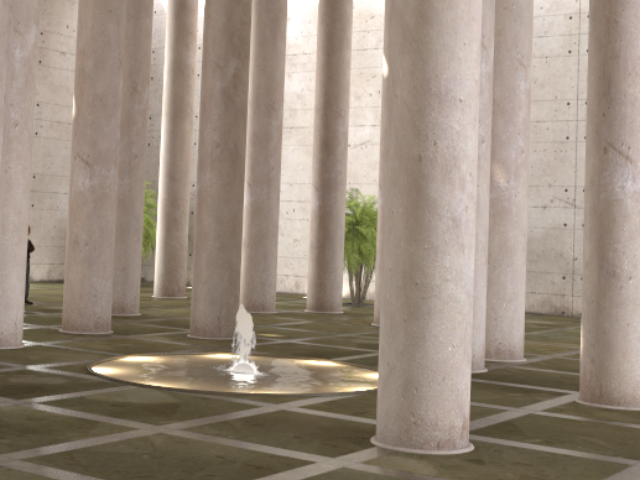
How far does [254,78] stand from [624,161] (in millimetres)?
12664

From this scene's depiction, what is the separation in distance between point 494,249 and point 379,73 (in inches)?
553

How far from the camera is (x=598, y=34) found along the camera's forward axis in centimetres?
1256

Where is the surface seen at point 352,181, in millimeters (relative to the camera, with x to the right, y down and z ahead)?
(876, -1622, 30210)

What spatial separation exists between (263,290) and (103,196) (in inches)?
264

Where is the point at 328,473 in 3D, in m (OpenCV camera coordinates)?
(0.06, 1.74, 8.37)

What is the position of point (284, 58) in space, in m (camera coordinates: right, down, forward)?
(-0.79, -3.99, 23.97)

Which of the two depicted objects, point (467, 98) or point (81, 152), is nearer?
point (467, 98)

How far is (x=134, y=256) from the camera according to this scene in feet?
70.7

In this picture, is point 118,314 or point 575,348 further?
point 118,314

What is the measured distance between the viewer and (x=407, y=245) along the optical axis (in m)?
9.38

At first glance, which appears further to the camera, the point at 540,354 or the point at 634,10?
the point at 540,354

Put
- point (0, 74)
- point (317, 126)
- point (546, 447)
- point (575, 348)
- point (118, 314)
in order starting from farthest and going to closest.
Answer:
point (317, 126), point (118, 314), point (575, 348), point (546, 447), point (0, 74)

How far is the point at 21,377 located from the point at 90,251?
5399mm

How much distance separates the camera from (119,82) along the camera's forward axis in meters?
17.9

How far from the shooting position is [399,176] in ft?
31.0

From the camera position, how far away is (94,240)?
17673mm

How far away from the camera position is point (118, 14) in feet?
58.3

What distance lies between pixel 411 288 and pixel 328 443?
1.51 meters

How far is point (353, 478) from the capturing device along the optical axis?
825cm

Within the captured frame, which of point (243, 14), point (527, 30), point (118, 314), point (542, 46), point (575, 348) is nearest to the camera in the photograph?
point (527, 30)

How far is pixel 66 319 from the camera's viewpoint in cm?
1778

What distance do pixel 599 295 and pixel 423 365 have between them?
3.90 metres
